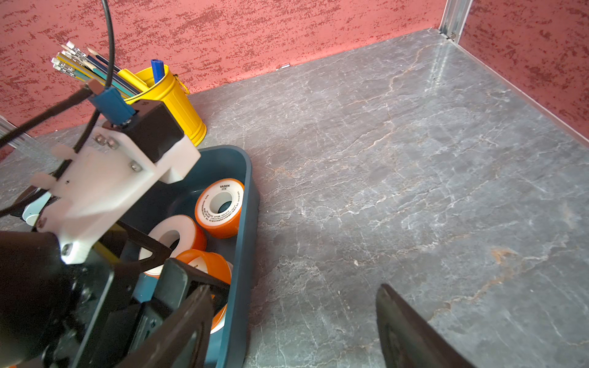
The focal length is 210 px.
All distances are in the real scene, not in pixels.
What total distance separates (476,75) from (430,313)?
352 mm

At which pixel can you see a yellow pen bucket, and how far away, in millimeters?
(178,105), 344 millimeters

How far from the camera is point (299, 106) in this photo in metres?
0.393

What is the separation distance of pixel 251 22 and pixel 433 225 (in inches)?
19.61

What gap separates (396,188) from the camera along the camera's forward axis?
252mm

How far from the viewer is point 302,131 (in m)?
0.350

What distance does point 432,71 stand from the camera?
1.188 feet

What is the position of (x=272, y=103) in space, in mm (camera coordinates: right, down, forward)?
(-37, -146, 418)

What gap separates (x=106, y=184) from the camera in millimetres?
121

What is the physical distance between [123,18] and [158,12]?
0.078 metres

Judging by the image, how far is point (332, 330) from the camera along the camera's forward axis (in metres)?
0.186

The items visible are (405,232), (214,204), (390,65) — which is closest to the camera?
(405,232)

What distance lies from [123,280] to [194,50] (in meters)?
0.529

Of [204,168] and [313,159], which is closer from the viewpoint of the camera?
[204,168]

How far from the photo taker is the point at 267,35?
0.475 meters

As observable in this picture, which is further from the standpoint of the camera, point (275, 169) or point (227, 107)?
point (227, 107)

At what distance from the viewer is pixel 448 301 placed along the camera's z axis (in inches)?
7.08

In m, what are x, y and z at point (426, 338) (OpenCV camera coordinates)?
(0.042, 0.045, 0.064)
